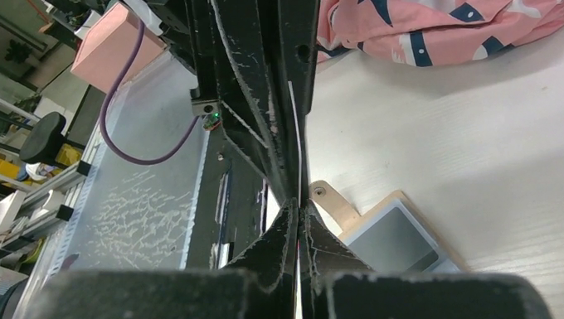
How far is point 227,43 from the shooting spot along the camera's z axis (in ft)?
0.563

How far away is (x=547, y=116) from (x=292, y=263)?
0.272 metres

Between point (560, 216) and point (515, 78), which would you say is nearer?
point (560, 216)

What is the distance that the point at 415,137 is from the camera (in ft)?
1.063

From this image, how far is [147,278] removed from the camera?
1.34 inches

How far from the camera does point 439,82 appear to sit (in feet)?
1.108

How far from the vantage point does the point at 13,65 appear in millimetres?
4606

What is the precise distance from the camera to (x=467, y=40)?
0.280m

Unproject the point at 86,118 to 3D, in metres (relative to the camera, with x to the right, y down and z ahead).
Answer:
(-2.122, -0.441, 4.025)

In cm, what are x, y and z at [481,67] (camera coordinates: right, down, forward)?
(18.2, -8.4, 31.6)

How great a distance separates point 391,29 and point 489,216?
17.9 cm

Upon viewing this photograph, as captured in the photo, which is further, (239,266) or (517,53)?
(517,53)

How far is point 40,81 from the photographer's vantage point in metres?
4.765

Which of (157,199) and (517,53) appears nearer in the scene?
(517,53)

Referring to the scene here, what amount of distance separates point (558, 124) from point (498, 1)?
0.349 feet

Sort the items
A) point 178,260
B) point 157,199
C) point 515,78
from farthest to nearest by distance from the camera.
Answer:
point 157,199 > point 178,260 > point 515,78

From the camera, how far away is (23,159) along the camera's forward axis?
198.8 centimetres

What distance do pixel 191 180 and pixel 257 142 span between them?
0.336m

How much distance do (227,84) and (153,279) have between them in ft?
0.582

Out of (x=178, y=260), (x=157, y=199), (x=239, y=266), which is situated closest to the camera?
(x=239, y=266)

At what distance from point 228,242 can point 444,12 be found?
1.066 feet

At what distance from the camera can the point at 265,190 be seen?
1.366ft

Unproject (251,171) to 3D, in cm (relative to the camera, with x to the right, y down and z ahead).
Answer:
(-3.7, 1.6, 44.6)
